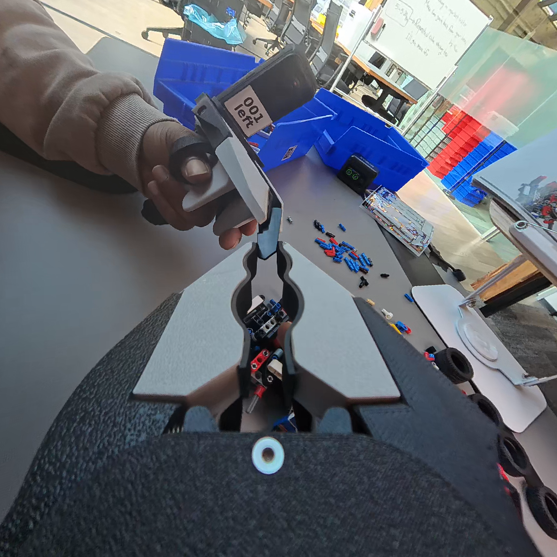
Prompt: distance from camera to the spot at pixel (115, 198)? In m, please. Reply in plain English.
Response: Measured from the camera, the spot at pixel (115, 198) is 0.282 metres away.

Prompt: distance from camera to the spot at pixel (117, 191)? In m, please. Reply in plain English.
Response: Measured from the camera, the spot at pixel (117, 191) is 0.287 metres away.

Prompt: distance from camera to the spot at pixel (471, 368)? In m, please. Reply in plain English.
Response: Measured from the camera, the spot at pixel (471, 368) is 0.363 metres away.

Prompt: distance from camera to the spot at pixel (433, 167)? In m, please. Reply in plain English.
Response: Measured from the camera, the spot at pixel (433, 167) is 4.829 metres away.

Prompt: distance from camera to the spot at pixel (217, 17)? In m, please. Reply in plain English.
Response: Measured from the camera, the spot at pixel (217, 17) is 2.099 metres away.

Prompt: distance from camera to the spot at pixel (266, 321)? In m, please. Reply in plain English.
Response: Measured from the camera, the spot at pixel (266, 321) is 0.271 metres away.

